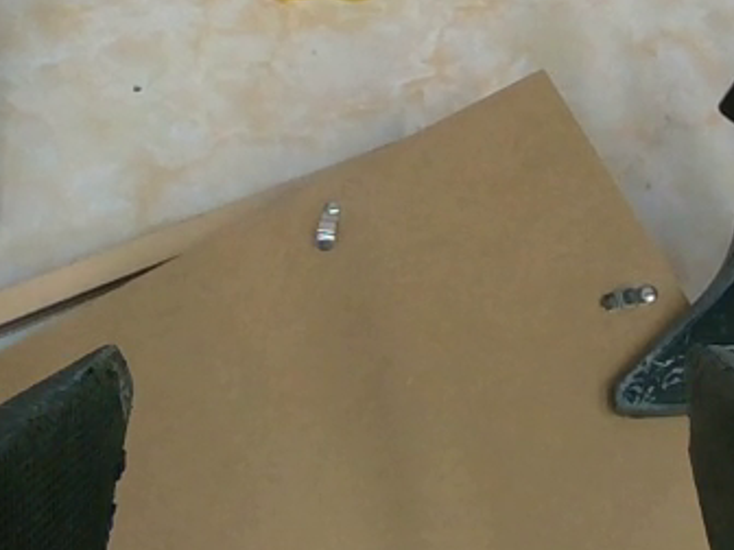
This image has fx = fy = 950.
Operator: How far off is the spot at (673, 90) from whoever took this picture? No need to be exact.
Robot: 54 cm
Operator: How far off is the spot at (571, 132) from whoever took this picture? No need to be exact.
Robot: 41 cm
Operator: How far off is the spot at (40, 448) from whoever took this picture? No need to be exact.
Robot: 11 cm
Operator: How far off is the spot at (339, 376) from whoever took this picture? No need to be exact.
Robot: 39 cm
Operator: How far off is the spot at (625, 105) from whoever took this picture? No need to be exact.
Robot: 53 cm
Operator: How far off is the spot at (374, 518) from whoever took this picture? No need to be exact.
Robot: 37 cm
